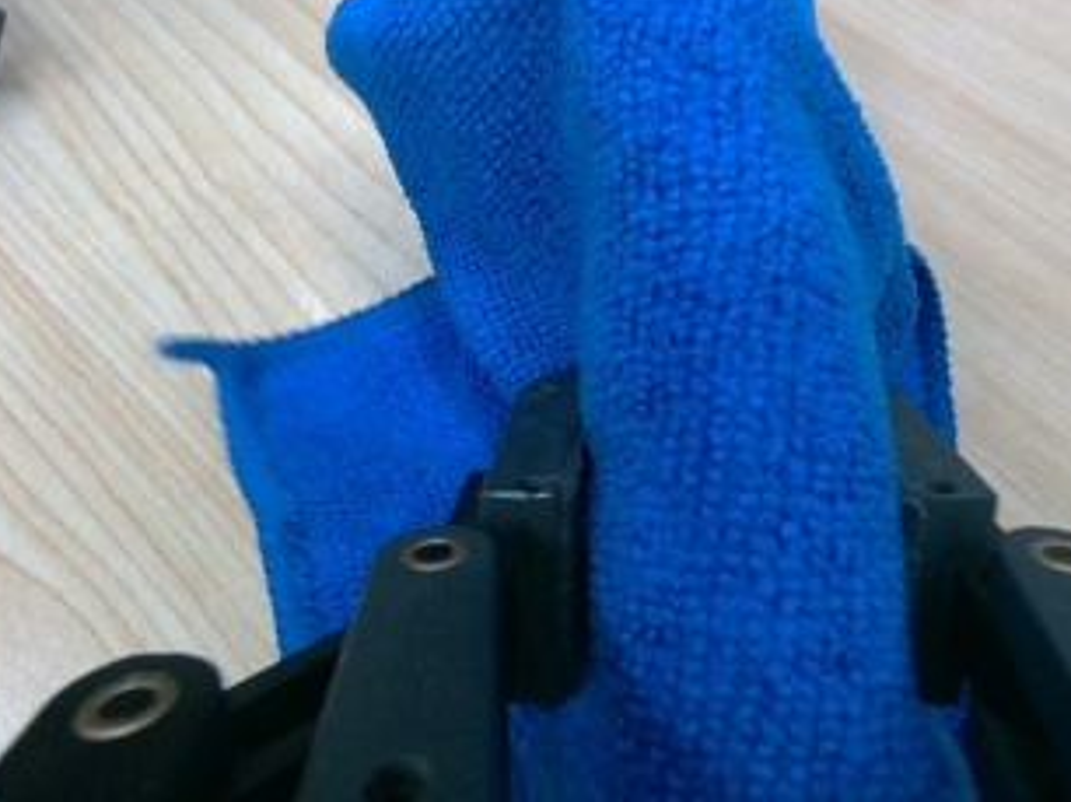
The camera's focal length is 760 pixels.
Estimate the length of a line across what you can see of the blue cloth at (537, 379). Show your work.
Physical span ≈ 13.1 cm
Endpoints: (218, 379), (946, 379)
Span in the image = 946 − 218 = 728 px
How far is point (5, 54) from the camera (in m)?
0.19
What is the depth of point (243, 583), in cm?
12.2
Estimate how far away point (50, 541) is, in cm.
12.7
